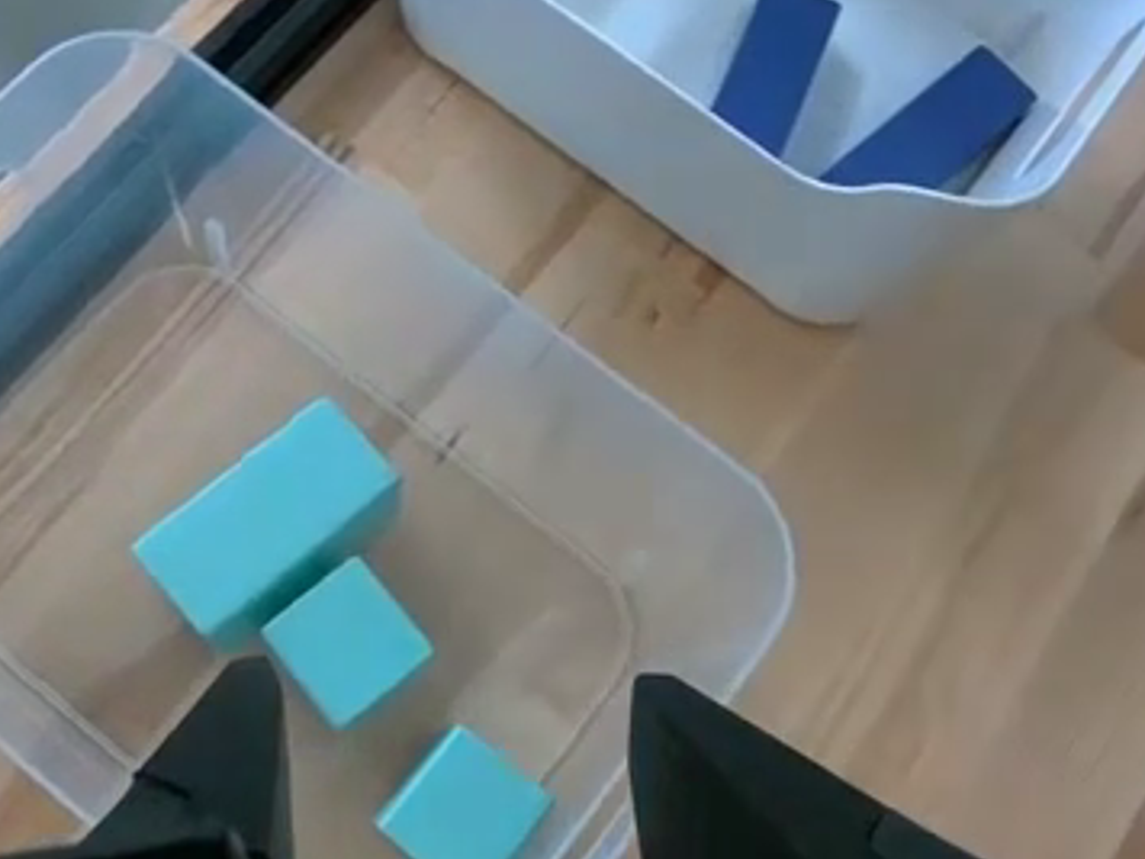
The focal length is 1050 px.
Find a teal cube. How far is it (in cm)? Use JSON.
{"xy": [352, 648], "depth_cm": 24.2}
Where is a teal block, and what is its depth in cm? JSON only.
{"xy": [458, 822], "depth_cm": 23.5}
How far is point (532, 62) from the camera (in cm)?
28.9
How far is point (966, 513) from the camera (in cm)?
29.9
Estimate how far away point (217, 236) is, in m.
0.29
